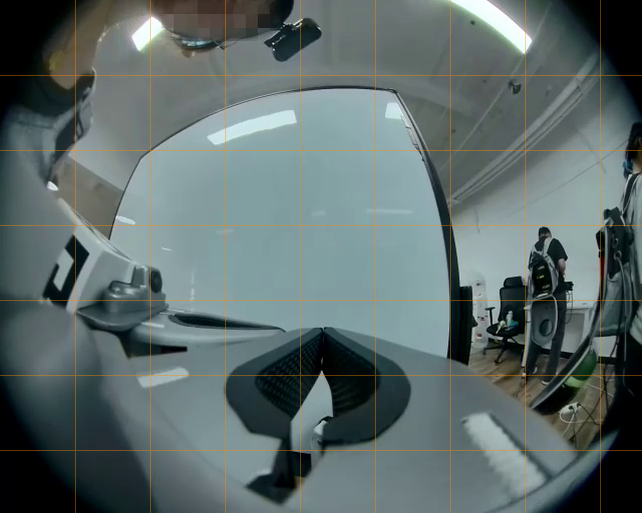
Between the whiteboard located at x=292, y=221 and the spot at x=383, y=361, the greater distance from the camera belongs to the whiteboard located at x=292, y=221.
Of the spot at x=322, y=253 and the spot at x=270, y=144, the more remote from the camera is the spot at x=270, y=144.
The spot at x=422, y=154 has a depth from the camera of 11 inches.
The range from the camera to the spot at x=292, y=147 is 12 inches.
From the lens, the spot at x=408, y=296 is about 9 inches away.
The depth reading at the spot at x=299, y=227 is 11 inches.
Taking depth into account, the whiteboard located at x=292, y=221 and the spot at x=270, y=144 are 9 inches apart.
